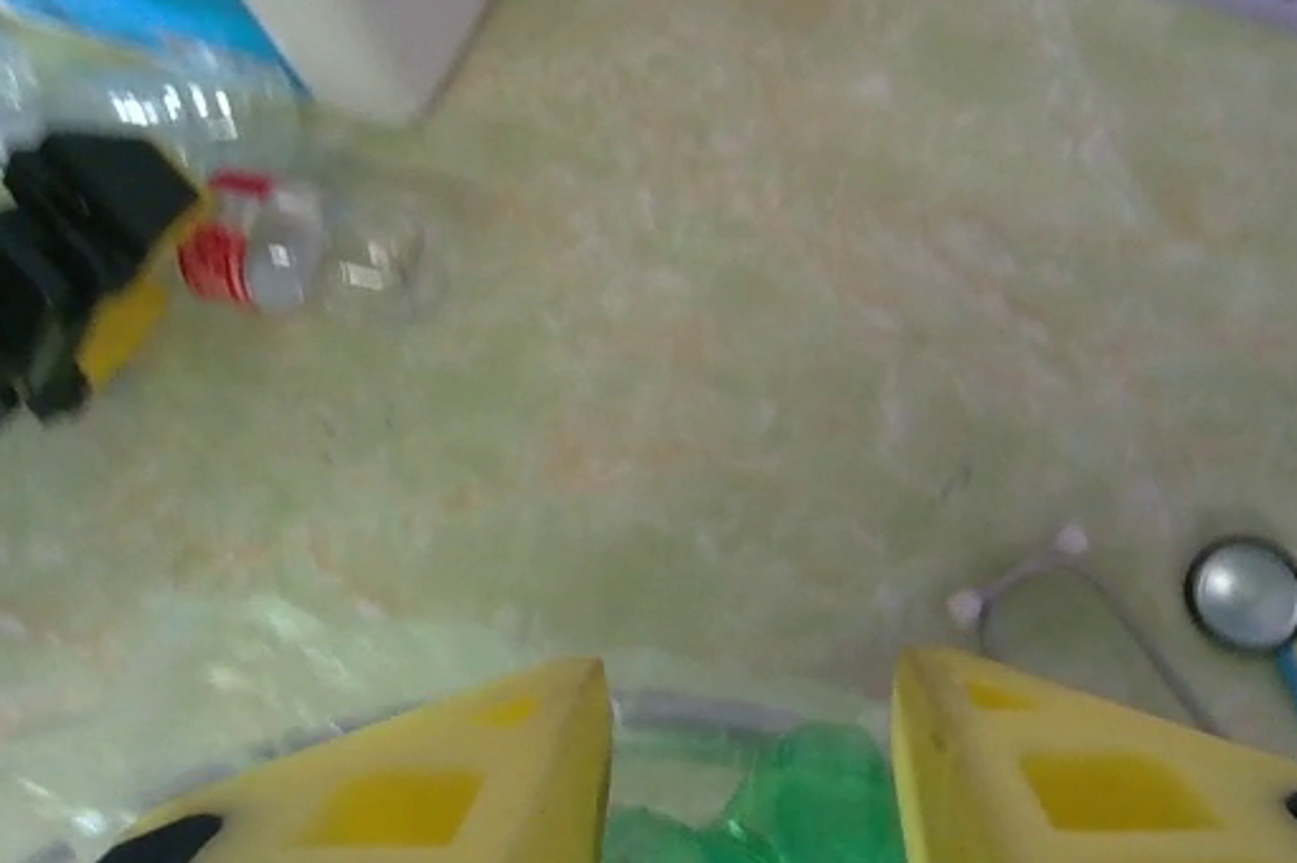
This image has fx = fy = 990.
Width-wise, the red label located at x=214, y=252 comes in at 1 inch.
